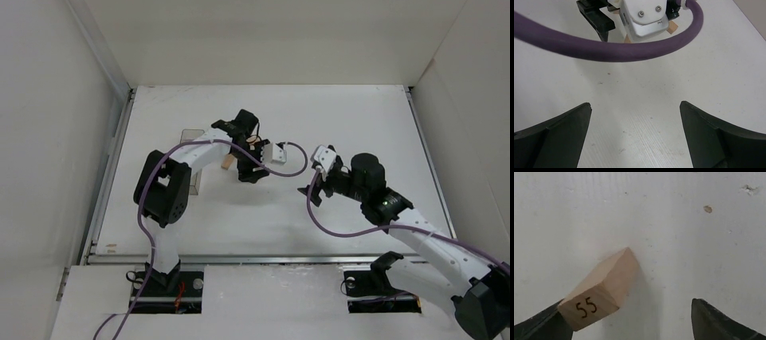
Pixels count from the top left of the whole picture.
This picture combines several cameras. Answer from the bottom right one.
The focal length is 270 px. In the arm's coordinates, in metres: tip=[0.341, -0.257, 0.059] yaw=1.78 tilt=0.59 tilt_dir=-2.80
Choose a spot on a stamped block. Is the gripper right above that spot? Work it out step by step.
Stamped block: at (599, 291)
Where the gripper would land: (639, 279)
Gap right in the picture ≈ -0.009 m
Gap up in the picture ≈ 0.018 m, ignoring height (the point only appears below the landing spot because of the viewpoint)
Picture right, in the arm's axes = (cos(yaw), sin(yaw)) = (cos(1.78), sin(1.78)) = (-0.208, 0.978)
Picture up, in the arm's axes = (-sin(yaw), cos(yaw)) = (-0.978, -0.208)
Move = gap right * picture right + gap up * picture up = -0.009 * (-0.208, 0.978) + 0.018 * (-0.978, -0.208) = (-0.016, -0.013) m
Target = tip + move = (0.341, -0.257) + (-0.016, -0.013) = (0.325, -0.270) m
Distance to move = sqrt((-0.016)^2 + (-0.013)^2) = 0.021 m
Lined up (within 0.02 m)? 0.021 >= 0.02, so no
